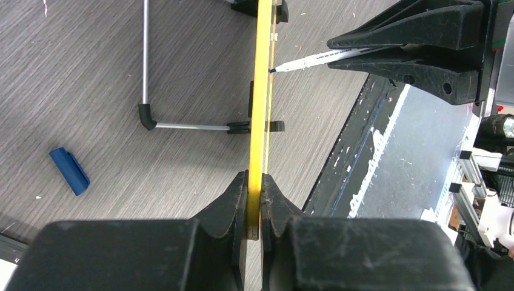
<question>how far do the fingers have to go forward to get to the marker seen at (309, 60)</question>
<answer>12.9 centimeters</answer>
<question>In a straight line, how far is the thin yellow strip seen at (262, 91) from the fingertips?</question>
<answer>5.6 centimeters</answer>
<question>Is the thin metal rod seen at (145, 60) on the left or right of the gripper as seen in the photo?</question>
<answer>left</answer>
<question>How far apart sideways are the gripper tips and the marker seen at (309, 60), and in what direction?</question>
<answer>5.0 centimeters to the right</answer>
<question>Which way is the blue cap seen at (70, 171) from the gripper, left or right?</question>
<answer>left</answer>
